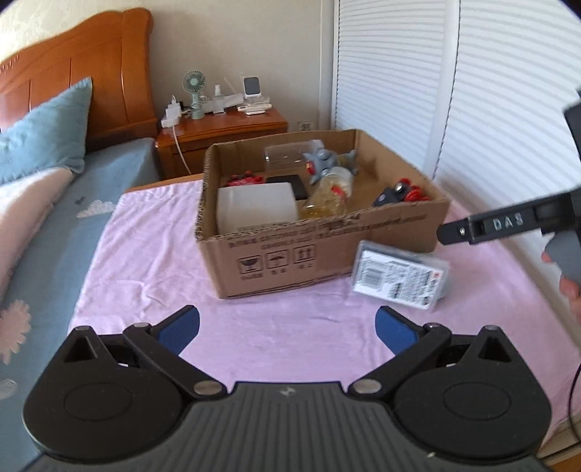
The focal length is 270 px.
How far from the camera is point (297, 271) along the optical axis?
25.4 centimetres

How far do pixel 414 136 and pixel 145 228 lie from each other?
2.557ft

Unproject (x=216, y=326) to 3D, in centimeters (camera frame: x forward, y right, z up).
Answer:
(23.9, -6.5, -7.7)

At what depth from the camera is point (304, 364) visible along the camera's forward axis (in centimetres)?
20.9

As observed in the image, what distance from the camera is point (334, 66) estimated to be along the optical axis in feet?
3.603

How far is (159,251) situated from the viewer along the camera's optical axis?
31.7 centimetres

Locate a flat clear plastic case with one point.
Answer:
(399, 277)

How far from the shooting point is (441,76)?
50.5 cm

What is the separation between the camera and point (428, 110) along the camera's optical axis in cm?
63.4

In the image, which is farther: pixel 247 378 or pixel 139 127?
pixel 139 127

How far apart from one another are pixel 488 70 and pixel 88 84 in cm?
132.0

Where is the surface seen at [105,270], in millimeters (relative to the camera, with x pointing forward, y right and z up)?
(291, -234, -34)

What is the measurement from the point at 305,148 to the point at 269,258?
23.5 cm

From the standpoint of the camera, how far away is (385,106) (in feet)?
2.757

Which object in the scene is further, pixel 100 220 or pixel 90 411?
pixel 100 220

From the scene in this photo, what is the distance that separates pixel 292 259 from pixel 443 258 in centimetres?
19.3

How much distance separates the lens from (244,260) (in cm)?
23.0
